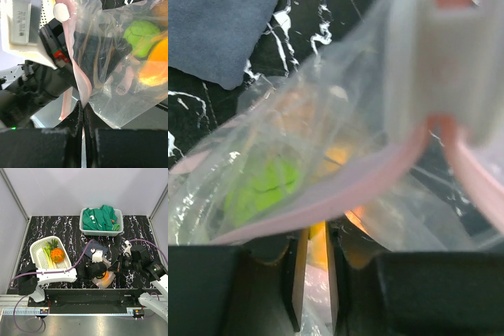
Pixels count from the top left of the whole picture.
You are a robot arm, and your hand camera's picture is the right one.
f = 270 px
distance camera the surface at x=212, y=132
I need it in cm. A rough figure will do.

around 24 cm

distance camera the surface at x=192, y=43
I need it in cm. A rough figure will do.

around 21 cm

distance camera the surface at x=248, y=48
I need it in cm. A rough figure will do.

around 23 cm

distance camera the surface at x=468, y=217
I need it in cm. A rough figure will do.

around 32 cm

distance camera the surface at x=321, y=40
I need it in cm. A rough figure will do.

around 27 cm

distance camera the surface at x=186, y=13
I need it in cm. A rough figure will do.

around 21 cm

